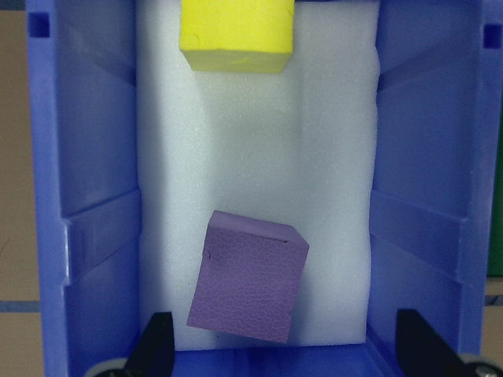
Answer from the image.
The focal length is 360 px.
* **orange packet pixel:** Orange packet not found.
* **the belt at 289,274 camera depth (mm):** Can't see any belt.
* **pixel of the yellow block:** 234,31
